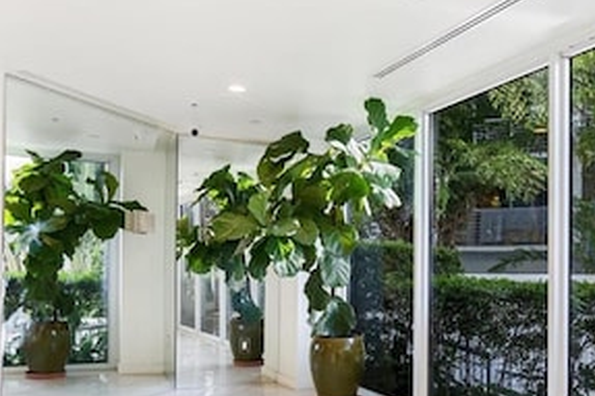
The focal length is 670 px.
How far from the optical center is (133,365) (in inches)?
278

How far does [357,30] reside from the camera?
13.9ft

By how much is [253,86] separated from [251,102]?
518mm

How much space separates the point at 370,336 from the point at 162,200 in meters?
2.56

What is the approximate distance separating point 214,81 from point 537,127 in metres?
2.48

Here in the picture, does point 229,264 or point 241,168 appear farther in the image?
point 241,168

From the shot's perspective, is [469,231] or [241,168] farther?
[241,168]

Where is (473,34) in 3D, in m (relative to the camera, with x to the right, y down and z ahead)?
(1.11, -1.01, 4.23)

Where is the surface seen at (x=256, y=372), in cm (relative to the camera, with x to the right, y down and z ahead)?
(-52, 221, 827)

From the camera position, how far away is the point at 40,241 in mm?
5984

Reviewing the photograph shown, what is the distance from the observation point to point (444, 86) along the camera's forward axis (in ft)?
17.8

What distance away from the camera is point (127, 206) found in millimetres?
6771

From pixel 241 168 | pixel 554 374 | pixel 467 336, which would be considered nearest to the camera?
pixel 554 374

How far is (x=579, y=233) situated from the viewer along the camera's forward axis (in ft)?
13.5

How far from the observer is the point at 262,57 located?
15.7ft

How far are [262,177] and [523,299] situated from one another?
2.71m

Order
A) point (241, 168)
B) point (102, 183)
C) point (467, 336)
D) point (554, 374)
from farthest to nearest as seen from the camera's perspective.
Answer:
point (241, 168)
point (102, 183)
point (467, 336)
point (554, 374)

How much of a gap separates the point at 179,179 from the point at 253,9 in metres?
3.64

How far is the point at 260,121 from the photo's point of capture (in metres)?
6.71

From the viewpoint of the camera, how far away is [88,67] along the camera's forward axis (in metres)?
5.07

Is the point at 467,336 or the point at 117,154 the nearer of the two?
the point at 467,336

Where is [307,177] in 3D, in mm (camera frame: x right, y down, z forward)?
(103, -171, 6053)

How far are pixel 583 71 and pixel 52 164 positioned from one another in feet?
14.8
